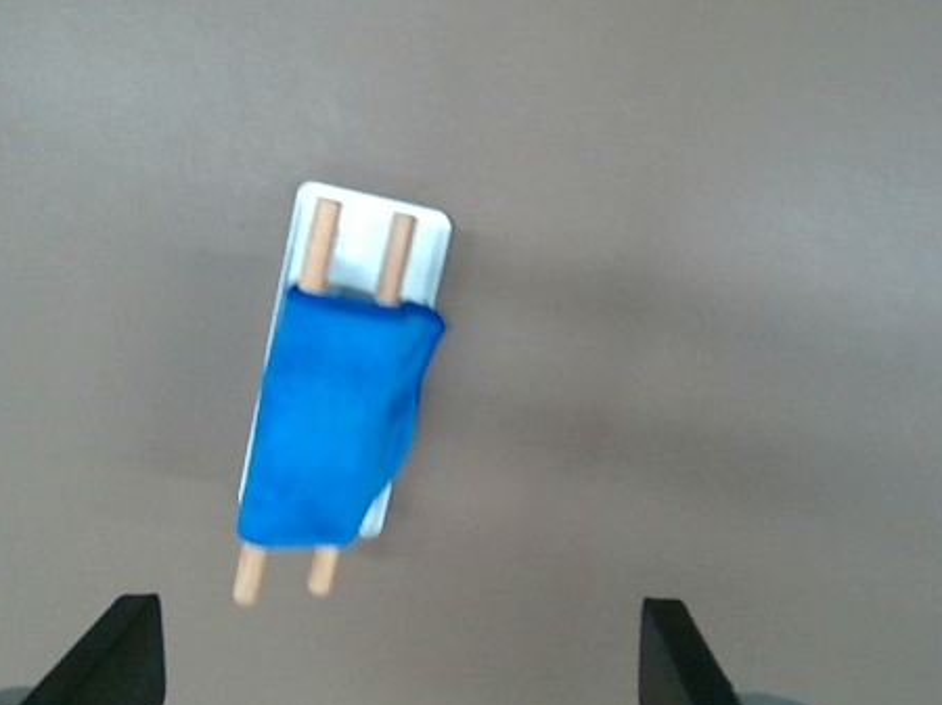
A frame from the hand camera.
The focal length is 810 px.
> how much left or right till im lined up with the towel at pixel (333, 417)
left by 2.3 inches
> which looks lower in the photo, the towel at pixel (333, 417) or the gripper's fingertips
the gripper's fingertips
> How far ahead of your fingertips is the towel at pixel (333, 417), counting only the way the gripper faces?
about 11.8 inches
